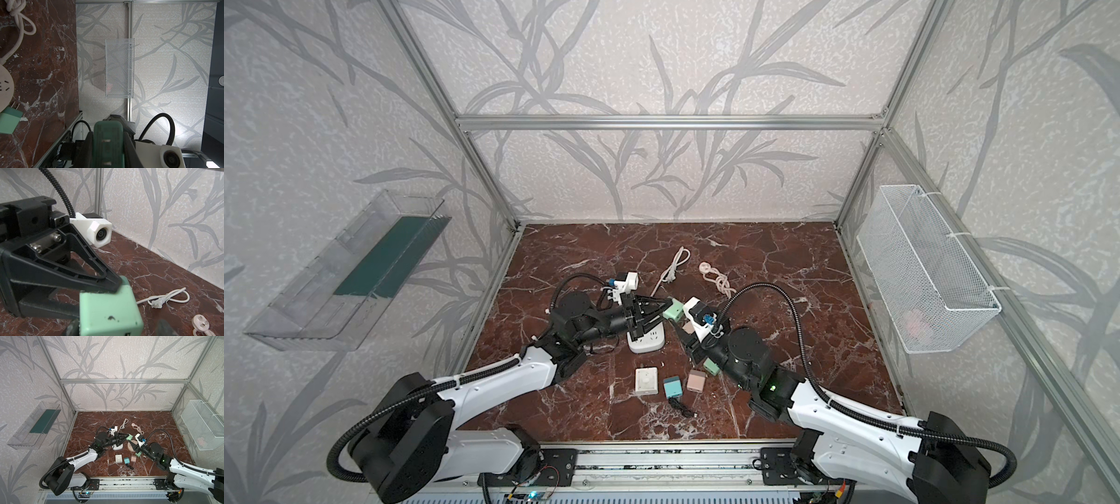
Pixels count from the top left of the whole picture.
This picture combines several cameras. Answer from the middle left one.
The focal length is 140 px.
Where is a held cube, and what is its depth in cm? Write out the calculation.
Position in the image: (109, 322)
Edge pixels: (79, 320), (138, 309)
Apparent span = √((138 - 79)² + (320 - 309)²) = 60 px
Real span ≈ 3.9 cm
Distance = focal length · real span / apparent span = 140 · 3.9 / 60 = 9.1 cm
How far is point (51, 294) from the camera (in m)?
0.126
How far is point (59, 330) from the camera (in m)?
0.326
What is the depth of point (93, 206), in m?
0.872
